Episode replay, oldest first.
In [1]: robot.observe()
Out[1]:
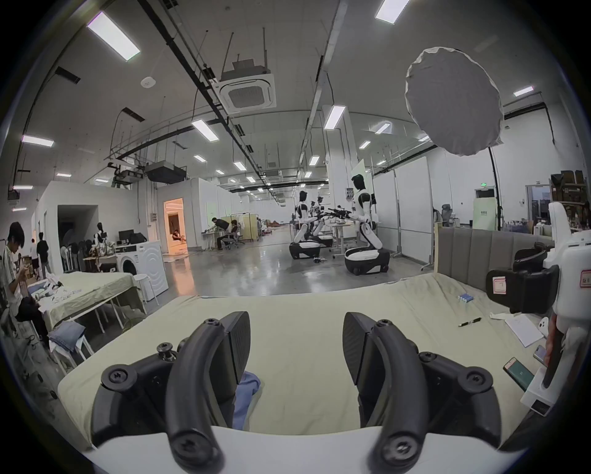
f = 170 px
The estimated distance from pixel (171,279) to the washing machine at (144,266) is 4.5 feet.
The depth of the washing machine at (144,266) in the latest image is 6.1 feet.
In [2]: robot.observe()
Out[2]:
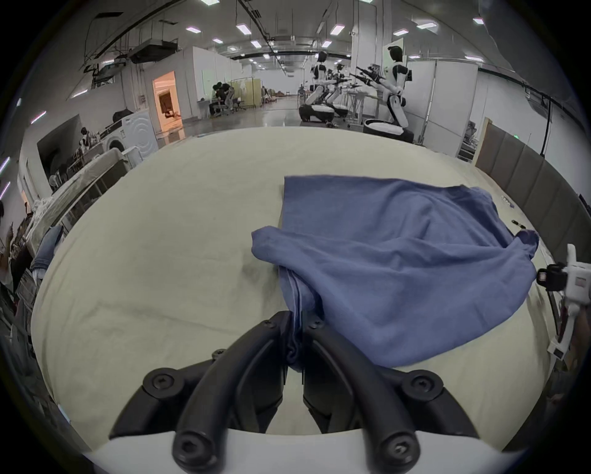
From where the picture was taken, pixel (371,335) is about 0.4 feet away.
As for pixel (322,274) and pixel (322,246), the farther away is pixel (322,246).
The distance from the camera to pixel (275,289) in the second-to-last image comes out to 8.0 feet.
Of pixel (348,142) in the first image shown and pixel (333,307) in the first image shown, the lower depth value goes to pixel (333,307) in the first image shown.
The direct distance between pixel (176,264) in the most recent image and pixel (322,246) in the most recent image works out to 0.6 feet.
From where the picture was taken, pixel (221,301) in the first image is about 3.3 feet away.
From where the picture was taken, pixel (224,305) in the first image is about 3.1 feet away.
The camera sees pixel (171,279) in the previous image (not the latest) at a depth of 10.0 feet.
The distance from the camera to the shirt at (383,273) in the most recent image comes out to 0.6 feet.
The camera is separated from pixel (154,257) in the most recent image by 0.7 feet.
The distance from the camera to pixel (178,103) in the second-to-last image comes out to 11.1 feet.
